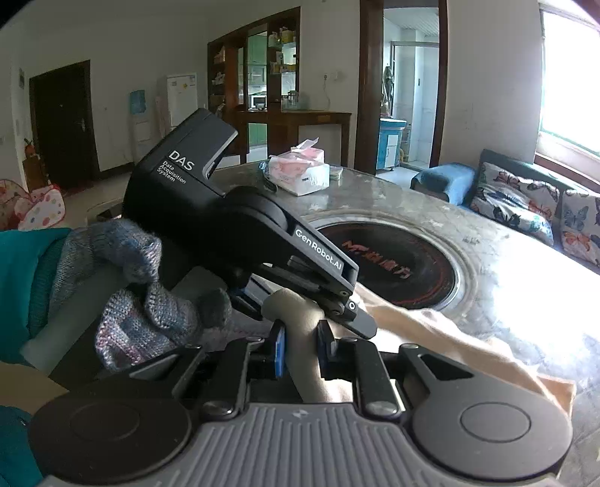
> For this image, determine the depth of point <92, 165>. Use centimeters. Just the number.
325.2
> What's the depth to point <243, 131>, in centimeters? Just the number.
353.3
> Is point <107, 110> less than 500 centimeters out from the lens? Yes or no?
Yes.
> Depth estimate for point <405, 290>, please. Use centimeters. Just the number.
31.2
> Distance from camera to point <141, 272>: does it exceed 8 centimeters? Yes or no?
Yes.
